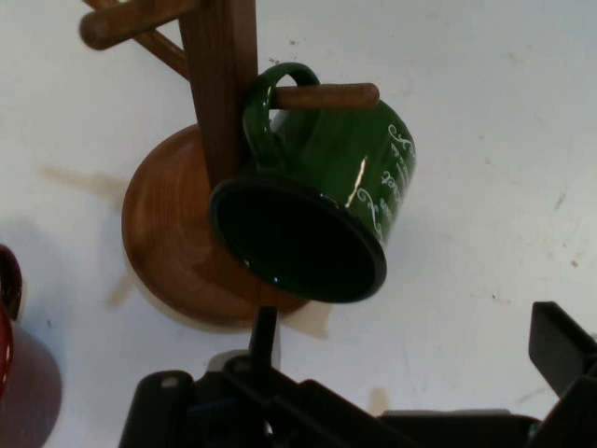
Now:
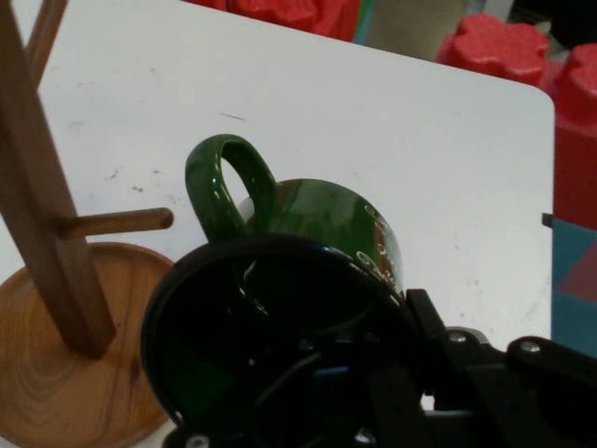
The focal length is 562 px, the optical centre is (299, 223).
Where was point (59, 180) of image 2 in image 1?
[252, 45]
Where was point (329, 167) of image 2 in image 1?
[483, 48]
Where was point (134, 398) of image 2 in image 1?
hidden
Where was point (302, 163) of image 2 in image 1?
[453, 42]
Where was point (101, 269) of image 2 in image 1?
hidden
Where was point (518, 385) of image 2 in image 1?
on the gripper
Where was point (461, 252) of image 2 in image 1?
out of view
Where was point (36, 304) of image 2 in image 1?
[184, 175]
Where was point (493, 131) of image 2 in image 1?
out of view
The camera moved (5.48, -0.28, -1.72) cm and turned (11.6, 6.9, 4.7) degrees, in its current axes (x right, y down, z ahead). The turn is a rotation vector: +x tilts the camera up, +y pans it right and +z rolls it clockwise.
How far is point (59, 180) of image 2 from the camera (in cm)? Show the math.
Same point in image 1: (252, 45)
Lens distortion: small
Without the rotation = (252, 45) rotated by (-11.6, -6.9, -4.7) degrees = (176, 169)
Parallax in x = 176 - 59 = 117 px
Pixels from centre = 176 - 299 = -123 px
Depth = (focal length · move right - pixels from centre · move ahead) / parallax = (562 · 5.48 - (-123) · (-1.72)) / 117 = (3079.76 - 211.56) / 117 = 2868.2 / 117 = 24.5 cm
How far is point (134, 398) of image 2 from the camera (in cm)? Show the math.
Same point in image 1: hidden, so can't triangulate
Depth ≈ 35.2 cm
